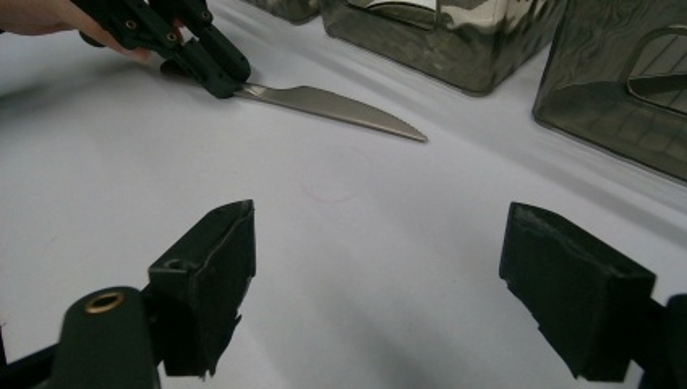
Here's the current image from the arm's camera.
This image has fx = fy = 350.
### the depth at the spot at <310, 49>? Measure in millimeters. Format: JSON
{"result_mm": 272}

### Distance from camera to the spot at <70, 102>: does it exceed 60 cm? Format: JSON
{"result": false}

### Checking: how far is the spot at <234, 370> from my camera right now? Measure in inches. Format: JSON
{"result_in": 5.4}

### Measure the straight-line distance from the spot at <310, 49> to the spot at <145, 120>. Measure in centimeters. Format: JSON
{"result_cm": 13.3}

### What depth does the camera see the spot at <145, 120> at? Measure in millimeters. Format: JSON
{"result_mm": 253}

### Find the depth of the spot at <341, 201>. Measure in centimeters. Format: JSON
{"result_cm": 17.8}

